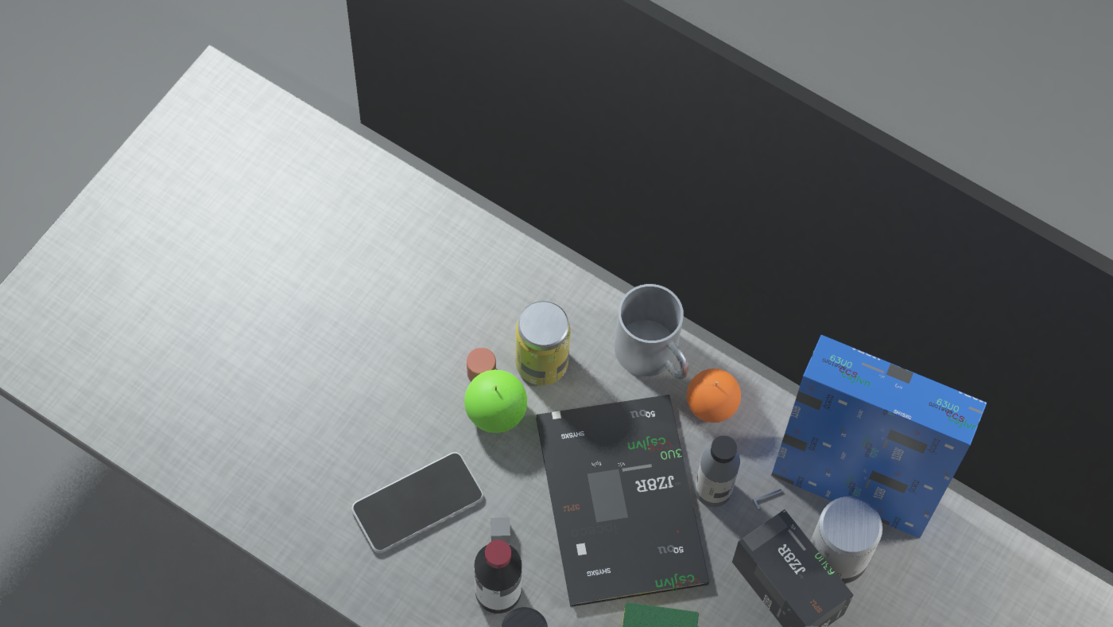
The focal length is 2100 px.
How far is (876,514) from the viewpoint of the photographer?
2451 mm

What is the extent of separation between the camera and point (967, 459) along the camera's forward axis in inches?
125.70

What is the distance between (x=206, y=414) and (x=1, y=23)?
127.4 centimetres

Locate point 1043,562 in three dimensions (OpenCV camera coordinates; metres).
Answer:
(0.591, 0.303, 2.546)

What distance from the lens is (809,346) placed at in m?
3.203

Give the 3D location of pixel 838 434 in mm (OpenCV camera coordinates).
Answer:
(323, 139, 2402)

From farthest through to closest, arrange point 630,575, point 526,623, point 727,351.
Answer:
point 727,351 > point 630,575 > point 526,623

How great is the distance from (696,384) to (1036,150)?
1200mm

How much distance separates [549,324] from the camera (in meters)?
2.539

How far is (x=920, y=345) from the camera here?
299.7cm

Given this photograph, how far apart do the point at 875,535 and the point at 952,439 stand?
0.665ft

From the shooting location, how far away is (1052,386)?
2868mm

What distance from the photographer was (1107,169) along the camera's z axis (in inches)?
138.48

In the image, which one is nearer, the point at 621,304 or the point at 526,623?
the point at 526,623

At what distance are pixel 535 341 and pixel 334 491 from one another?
30.9 cm

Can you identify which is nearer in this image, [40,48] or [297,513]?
[297,513]

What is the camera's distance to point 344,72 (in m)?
3.564

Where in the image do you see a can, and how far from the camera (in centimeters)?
(847, 535), 243.8 centimeters
